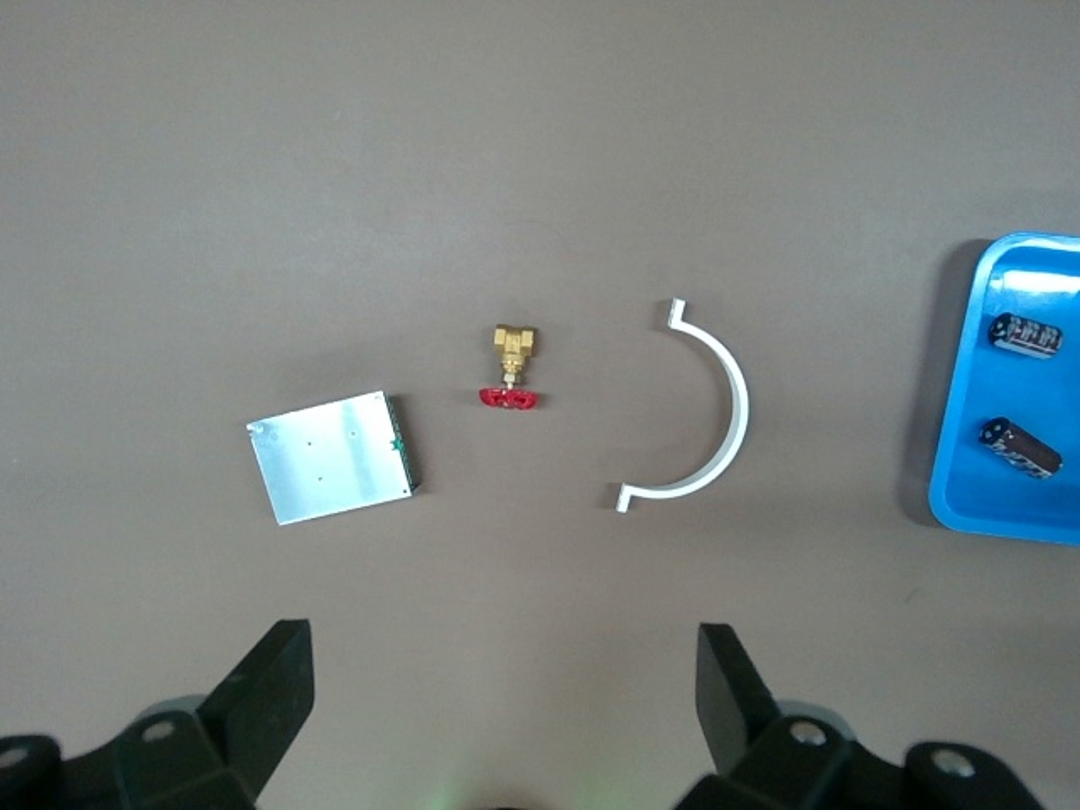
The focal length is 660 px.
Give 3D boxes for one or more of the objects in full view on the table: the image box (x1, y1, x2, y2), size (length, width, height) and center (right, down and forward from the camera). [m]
white curved handle: [616, 299, 749, 513]; [0.193, 0.096, 0.025]; [0.137, 0.012, 0.594] m

